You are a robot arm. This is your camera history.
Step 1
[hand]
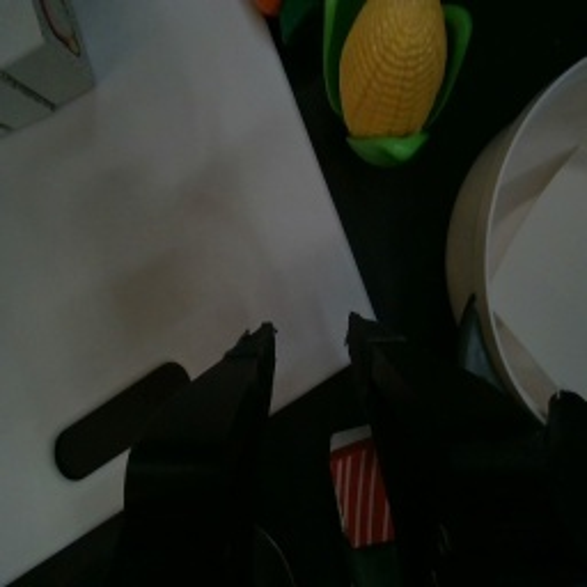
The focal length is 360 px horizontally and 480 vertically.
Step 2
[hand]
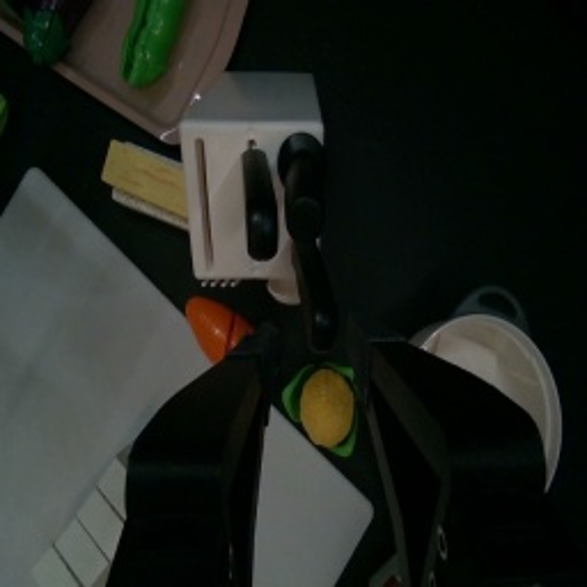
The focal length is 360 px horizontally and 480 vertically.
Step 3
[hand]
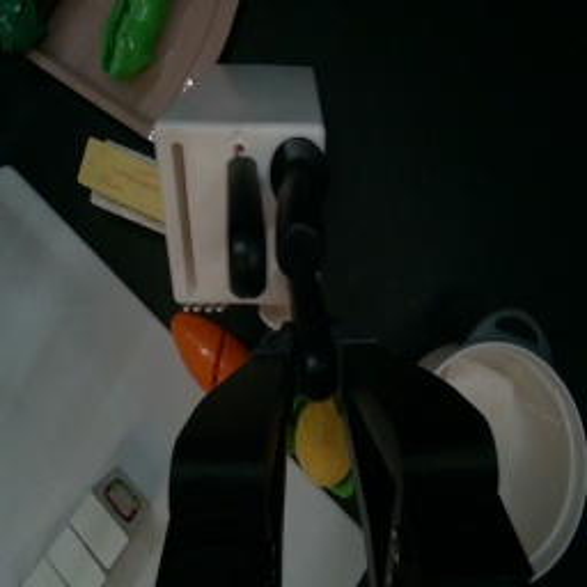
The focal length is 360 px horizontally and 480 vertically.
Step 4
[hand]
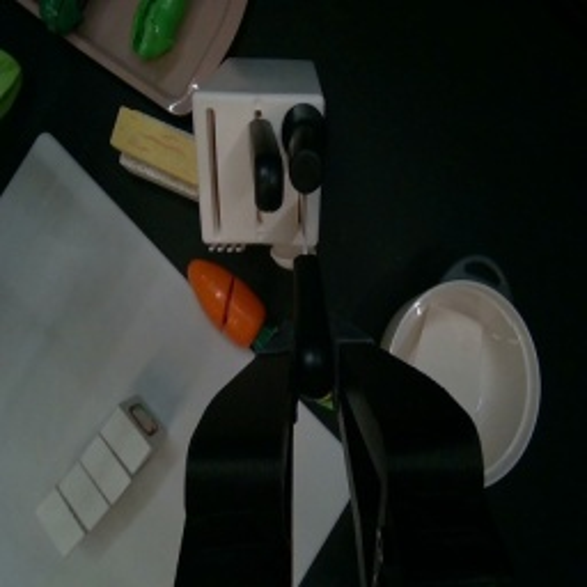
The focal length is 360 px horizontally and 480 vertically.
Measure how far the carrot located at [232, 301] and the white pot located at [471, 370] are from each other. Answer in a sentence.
The segment joining the carrot located at [232, 301] and the white pot located at [471, 370] has a length of 0.207 m.
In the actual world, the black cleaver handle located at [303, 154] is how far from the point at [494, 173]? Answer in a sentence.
The distance of the black cleaver handle located at [303, 154] from the point at [494, 173] is about 0.242 m.
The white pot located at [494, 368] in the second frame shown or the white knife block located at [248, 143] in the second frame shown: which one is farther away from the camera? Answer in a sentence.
Between the white pot located at [494, 368] in the second frame shown and the white knife block located at [248, 143] in the second frame shown, the greater distance from the camera belongs to the white pot.
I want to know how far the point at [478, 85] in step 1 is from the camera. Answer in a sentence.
The camera's distance to the point at [478, 85] in step 1 comes out to 0.185 m.
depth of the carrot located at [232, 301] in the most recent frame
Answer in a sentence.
The depth at the carrot located at [232, 301] in the most recent frame is 0.296 m.
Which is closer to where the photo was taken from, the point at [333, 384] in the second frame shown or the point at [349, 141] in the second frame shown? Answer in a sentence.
Weighing the point at [333, 384] in the second frame shown against the point at [349, 141] in the second frame shown for camera distance, the nearer is the point at [333, 384] in the second frame shown.
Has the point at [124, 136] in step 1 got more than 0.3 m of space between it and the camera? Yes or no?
No.
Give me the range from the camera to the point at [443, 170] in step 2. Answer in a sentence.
The estimated depth of the point at [443, 170] in step 2 from the camera is 0.311 m.
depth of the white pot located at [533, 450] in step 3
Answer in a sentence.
From the look of it, the white pot located at [533, 450] in step 3 is 0.250 m from the camera.
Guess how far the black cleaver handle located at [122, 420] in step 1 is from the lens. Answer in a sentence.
Along the camera's viewing axis, the black cleaver handle located at [122, 420] in step 1 is 0.191 m out.
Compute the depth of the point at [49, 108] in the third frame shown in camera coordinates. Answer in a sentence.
Along the camera's viewing axis, the point at [49, 108] in the third frame shown is 0.289 m out.
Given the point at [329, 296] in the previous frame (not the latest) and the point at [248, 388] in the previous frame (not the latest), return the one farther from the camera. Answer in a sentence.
Comparing how far the point at [329, 296] in the previous frame (not the latest) and the point at [248, 388] in the previous frame (not the latest) are from the camera, the farther is the point at [329, 296] in the previous frame (not the latest).
